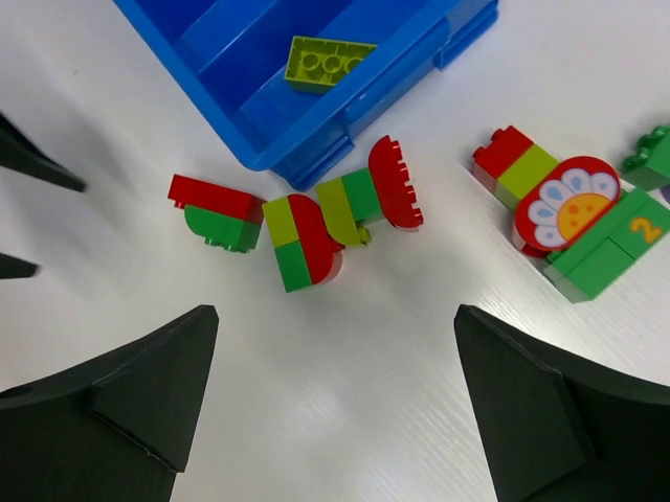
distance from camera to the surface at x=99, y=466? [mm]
77
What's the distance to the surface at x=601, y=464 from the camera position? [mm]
68
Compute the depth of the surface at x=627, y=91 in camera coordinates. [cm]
26.8
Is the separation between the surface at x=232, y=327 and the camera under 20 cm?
no
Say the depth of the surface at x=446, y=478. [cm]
27.8
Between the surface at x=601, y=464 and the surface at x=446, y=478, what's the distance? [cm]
24.2
